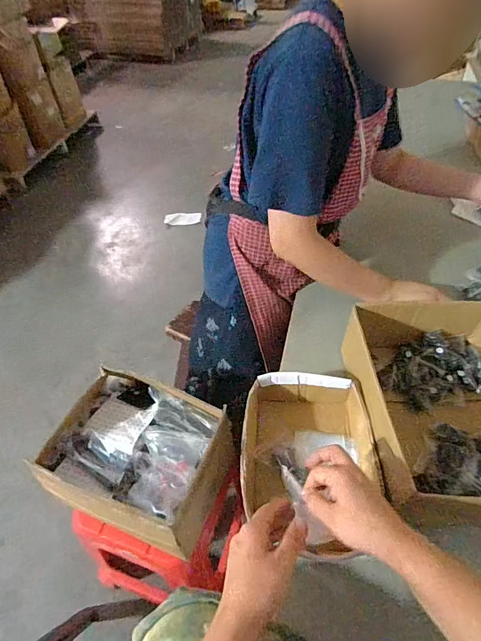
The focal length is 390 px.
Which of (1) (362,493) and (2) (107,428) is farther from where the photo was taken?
(2) (107,428)

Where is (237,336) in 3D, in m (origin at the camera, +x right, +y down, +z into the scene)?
(-0.006, 0.038, 0.912)

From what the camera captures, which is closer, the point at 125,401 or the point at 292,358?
the point at 292,358

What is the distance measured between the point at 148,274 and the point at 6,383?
37.85 inches

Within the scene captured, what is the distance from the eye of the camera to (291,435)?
2.075 ft

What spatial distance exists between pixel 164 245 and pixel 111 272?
0.407 meters

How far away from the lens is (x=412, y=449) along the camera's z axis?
1.968 ft

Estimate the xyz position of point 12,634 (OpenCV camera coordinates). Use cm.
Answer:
(-73.2, 100.8, 124.0)

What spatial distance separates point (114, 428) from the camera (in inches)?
31.86

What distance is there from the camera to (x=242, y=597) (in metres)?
0.339

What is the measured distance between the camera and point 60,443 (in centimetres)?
77.1

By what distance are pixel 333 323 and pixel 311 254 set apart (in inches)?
6.10

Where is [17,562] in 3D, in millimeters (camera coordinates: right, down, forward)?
(-770, 838, 1336)

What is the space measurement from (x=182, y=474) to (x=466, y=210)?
38.59 inches

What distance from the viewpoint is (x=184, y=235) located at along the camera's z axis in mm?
2713

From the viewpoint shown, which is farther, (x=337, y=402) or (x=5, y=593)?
(x=5, y=593)

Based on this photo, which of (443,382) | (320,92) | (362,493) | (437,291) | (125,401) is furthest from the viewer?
(125,401)

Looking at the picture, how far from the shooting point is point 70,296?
259.9cm

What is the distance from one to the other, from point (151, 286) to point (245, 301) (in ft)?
5.184

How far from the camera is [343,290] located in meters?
0.780

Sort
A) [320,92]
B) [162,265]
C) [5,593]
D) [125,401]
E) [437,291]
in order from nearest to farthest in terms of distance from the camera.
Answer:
[320,92], [437,291], [125,401], [5,593], [162,265]

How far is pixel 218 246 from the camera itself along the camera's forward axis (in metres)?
0.855

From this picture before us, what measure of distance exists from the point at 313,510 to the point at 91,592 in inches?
48.49
